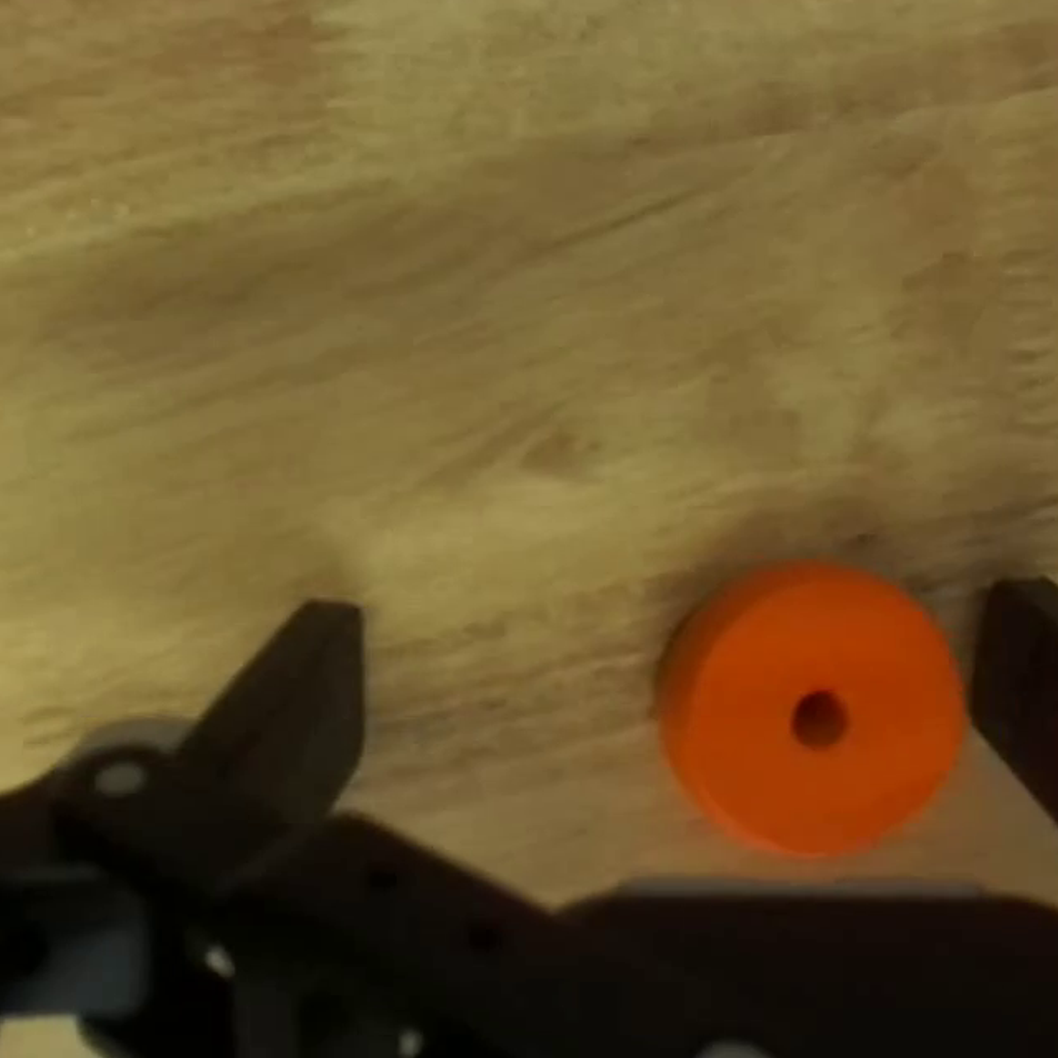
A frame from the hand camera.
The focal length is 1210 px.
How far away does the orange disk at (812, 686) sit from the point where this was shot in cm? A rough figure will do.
Roughly 15 centimeters.
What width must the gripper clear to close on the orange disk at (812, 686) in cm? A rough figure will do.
Roughly 4 centimeters.
